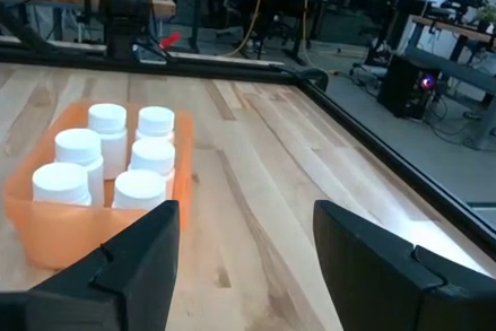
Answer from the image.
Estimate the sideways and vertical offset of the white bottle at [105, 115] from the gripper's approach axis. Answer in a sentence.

To center the white bottle at [105, 115] on the tool axis, the gripper moves 114 mm to the left and 23 mm down.

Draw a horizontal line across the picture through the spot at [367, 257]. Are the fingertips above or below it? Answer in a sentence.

The fingertips appear above the spot at [367, 257] in the picture.

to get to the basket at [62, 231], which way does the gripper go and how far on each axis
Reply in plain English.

Estimate: 113 mm to the left, 71 mm down and 111 mm forward.

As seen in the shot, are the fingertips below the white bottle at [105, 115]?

Yes.

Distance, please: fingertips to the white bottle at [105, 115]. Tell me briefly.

My estimate: 255 mm.

